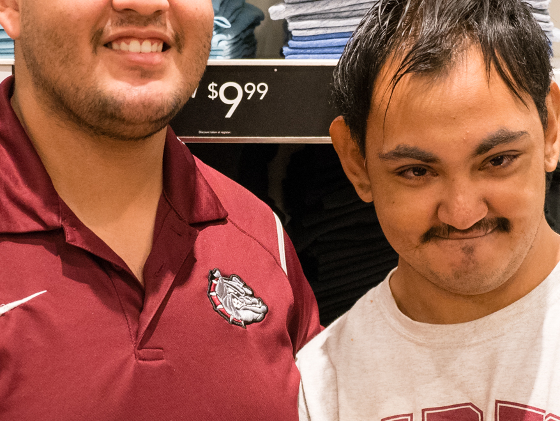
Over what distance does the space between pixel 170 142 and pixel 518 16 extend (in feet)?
1.63

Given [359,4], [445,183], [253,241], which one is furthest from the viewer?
[359,4]

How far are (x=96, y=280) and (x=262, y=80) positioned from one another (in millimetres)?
521

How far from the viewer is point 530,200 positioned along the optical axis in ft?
4.08

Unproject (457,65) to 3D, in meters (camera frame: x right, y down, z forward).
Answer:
(0.20, -0.16, 1.23)

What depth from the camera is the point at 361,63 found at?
1.31m

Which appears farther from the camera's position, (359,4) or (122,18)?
(359,4)

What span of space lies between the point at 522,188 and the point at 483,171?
49 millimetres

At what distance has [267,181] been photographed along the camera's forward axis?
2.13 metres

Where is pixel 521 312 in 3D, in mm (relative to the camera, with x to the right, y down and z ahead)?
(292, 124, 1300)

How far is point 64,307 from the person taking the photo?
124cm

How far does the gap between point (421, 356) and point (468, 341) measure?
0.06 m

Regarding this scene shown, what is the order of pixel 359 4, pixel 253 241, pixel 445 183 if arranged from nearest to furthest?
1. pixel 445 183
2. pixel 253 241
3. pixel 359 4

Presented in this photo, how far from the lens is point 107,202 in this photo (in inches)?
53.6

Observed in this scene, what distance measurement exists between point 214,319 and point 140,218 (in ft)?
0.55

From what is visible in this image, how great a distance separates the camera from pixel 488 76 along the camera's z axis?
1235mm

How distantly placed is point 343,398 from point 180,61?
18.4 inches

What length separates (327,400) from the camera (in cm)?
138

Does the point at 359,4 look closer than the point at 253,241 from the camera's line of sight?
No

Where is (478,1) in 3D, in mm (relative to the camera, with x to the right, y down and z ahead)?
(239, -251, 1307)

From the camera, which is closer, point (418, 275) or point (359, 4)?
point (418, 275)

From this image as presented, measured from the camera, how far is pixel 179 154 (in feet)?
4.80

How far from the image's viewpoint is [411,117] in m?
1.24
